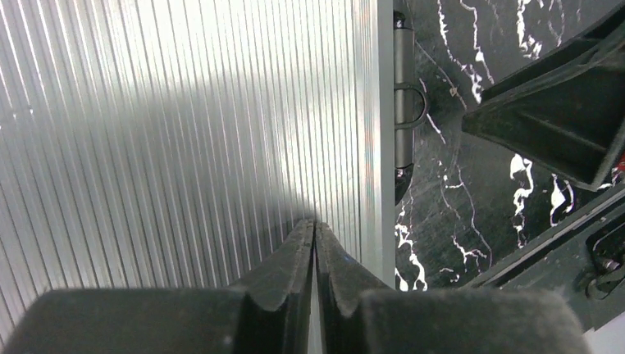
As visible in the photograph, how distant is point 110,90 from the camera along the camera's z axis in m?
0.120

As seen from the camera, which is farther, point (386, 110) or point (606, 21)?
point (606, 21)

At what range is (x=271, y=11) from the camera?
0.136m

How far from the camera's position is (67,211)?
11.8cm

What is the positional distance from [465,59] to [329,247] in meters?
0.213

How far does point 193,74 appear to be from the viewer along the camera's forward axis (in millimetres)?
129

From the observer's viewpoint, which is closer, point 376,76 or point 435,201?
point 376,76

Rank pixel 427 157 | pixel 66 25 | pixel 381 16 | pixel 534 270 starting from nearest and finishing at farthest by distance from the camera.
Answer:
pixel 66 25, pixel 381 16, pixel 427 157, pixel 534 270

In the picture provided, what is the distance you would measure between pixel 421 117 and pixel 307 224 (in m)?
0.132

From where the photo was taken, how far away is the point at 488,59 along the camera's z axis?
0.866 ft

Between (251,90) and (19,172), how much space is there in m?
0.080

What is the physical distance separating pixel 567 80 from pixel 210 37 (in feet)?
0.514

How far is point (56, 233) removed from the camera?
0.118m

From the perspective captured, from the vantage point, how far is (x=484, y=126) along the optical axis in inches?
7.72

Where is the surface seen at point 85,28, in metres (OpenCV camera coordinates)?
(-0.073, -0.048, 0.116)

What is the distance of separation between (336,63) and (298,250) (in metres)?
0.082

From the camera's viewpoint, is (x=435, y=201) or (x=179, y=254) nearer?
(x=179, y=254)

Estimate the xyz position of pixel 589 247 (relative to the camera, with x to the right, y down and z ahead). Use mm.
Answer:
(274, 69, 340)

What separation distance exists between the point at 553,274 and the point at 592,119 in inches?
9.57

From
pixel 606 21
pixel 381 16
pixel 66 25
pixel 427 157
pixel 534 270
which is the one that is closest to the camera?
pixel 66 25

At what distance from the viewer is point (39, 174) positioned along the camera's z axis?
0.115m

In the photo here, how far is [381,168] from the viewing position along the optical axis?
0.517ft

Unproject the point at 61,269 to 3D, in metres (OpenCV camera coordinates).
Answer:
(-0.085, 0.031, 0.120)
